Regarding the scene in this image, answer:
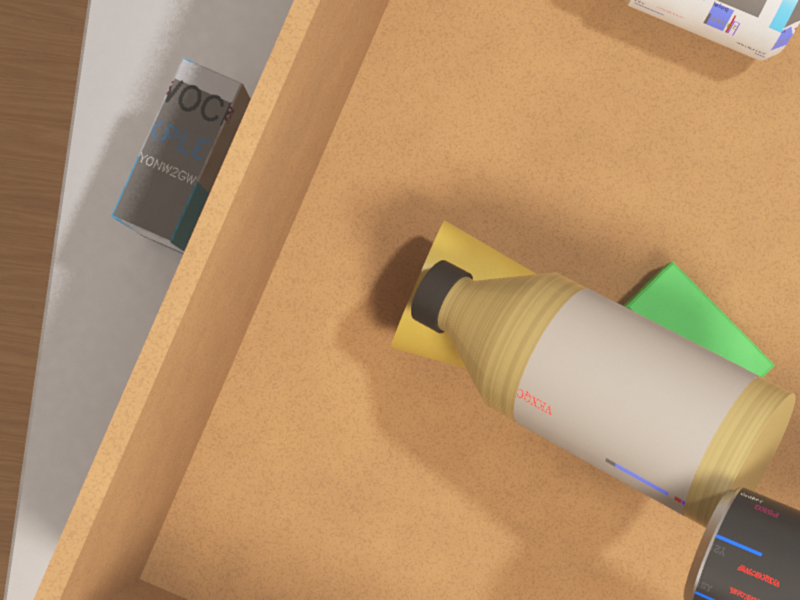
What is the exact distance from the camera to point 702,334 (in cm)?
77.1

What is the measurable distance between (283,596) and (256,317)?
137mm

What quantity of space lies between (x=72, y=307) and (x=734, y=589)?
0.364m

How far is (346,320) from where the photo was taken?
31.33 inches

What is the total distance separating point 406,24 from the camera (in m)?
0.805

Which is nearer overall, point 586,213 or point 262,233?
point 262,233

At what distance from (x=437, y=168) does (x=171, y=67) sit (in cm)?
14.2

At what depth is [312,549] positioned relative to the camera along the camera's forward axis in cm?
78.9

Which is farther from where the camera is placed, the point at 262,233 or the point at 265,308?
the point at 265,308

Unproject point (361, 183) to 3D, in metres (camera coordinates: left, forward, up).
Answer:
(0.019, 0.800, 0.058)

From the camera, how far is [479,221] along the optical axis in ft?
2.620

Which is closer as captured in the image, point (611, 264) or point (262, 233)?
point (262, 233)

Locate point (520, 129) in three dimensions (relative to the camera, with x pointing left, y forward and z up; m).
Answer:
(-0.060, 0.801, 0.084)

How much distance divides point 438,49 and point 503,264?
12.5 centimetres

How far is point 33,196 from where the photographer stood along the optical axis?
1687mm

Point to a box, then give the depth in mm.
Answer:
[182,155], 709 mm

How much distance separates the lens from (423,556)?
789mm

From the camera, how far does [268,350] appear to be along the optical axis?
795 millimetres
